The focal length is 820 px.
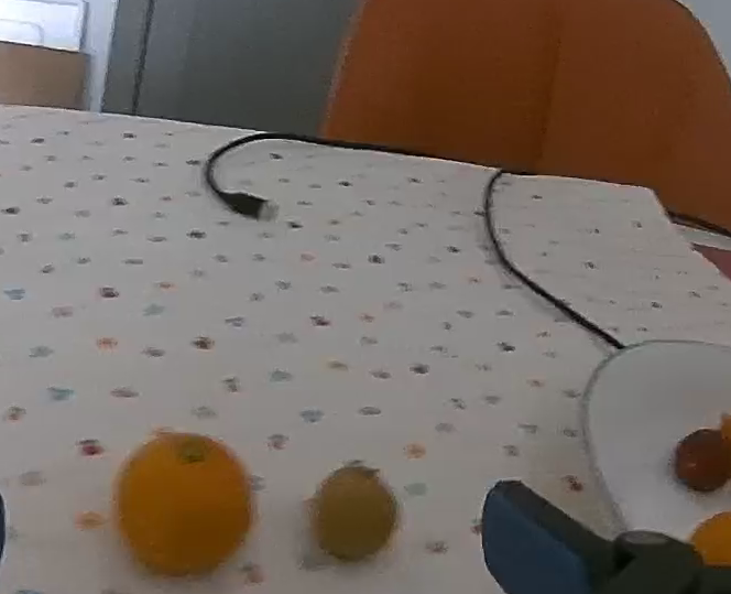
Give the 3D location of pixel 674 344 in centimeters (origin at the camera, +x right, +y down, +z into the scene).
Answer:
(13.6, 2.0, 34.1)

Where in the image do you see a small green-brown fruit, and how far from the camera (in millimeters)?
(352,513), 237 millimeters

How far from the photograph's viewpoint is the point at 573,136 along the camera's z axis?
80.1cm

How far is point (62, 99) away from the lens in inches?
60.62

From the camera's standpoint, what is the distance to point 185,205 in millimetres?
413

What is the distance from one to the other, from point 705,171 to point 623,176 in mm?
89

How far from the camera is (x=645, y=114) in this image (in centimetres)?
80.0

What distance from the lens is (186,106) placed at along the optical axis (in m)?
1.695

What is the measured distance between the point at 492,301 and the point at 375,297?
66mm

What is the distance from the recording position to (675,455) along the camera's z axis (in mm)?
318

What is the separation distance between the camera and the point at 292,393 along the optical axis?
0.996ft

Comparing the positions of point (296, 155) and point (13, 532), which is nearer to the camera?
point (13, 532)

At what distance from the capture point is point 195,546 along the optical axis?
0.210 meters

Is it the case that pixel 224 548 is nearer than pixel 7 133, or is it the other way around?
pixel 224 548

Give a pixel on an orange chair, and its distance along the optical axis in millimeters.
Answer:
(543, 69), 778 millimeters

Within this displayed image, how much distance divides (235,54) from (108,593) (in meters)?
1.585

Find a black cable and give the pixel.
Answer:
(246, 202)

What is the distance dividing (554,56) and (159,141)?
0.465 m

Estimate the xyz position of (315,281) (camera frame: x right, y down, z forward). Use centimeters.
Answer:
(-2.3, -0.7, 37.9)
